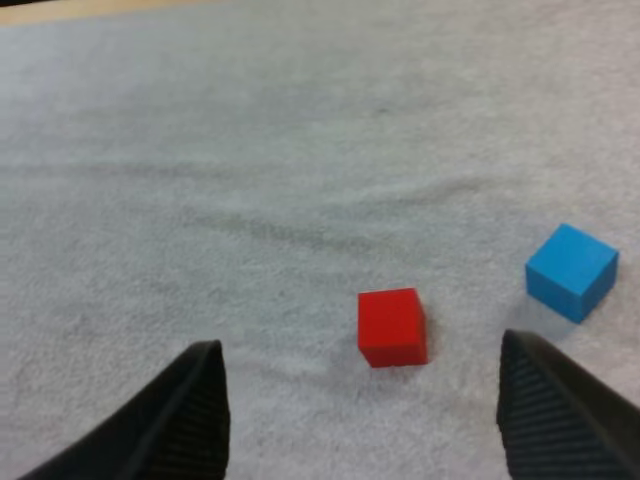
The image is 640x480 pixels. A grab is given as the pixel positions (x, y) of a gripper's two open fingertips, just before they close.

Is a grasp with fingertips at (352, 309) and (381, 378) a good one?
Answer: Yes

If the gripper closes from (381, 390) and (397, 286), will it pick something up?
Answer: Yes

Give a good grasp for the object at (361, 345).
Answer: [[350, 337], [439, 332]]

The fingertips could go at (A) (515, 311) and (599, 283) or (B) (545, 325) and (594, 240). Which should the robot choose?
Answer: B

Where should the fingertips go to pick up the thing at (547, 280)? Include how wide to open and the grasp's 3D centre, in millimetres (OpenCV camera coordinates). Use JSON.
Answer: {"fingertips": [[518, 308], [621, 254]], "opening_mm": 76, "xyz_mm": [160, 21, 403]}

